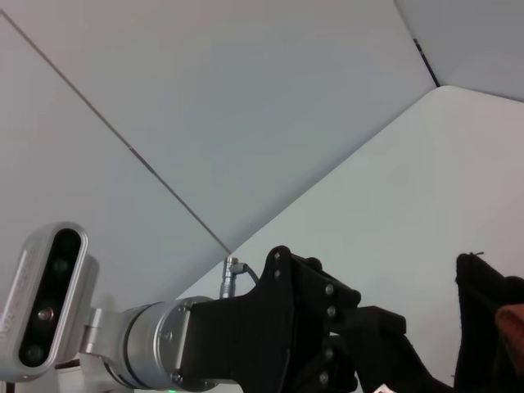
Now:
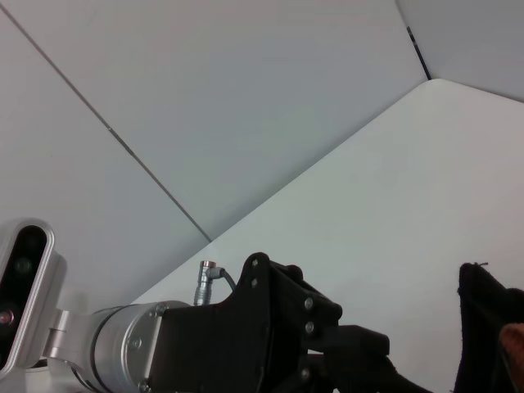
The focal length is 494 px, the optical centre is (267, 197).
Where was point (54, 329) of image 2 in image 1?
[89, 326]
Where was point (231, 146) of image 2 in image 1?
[246, 158]
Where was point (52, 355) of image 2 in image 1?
[88, 351]
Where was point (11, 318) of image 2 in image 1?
[51, 314]
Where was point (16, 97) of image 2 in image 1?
[42, 120]
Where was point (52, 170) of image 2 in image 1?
[77, 188]
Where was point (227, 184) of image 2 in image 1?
[243, 196]
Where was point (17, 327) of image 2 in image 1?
[57, 322]
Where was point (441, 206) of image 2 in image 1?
[453, 208]
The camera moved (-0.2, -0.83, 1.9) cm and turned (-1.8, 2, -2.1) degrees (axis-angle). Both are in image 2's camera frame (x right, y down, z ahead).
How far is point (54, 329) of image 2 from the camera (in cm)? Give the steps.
Same point in image 1: (89, 326)
Lens distortion: small
Corrected for the turn = (89, 326) rotated by (1.8, -2, 2.1) degrees = (66, 304)
Disparity in y = 304 - 329 = -25 px
Pixels from centre = 304 - 197 = 107 px
Depth = (focal length * move down - pixels from centre * move ahead) / disparity = (494 * (-0.83) - 107 * 1.9) / (-25) = (-410.02 - 203.3) / (-25) = -613.32 / (-25) = 24.5 cm
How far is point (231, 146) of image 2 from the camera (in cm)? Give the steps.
Same point in image 1: (246, 158)
Lens distortion: small
Corrected for the turn = (246, 158) rotated by (1.8, -2, 2.1) degrees = (230, 141)
Disparity in y = 141 - 146 = -5 px, too small to triangulate
Estimated depth: about 68.2 cm
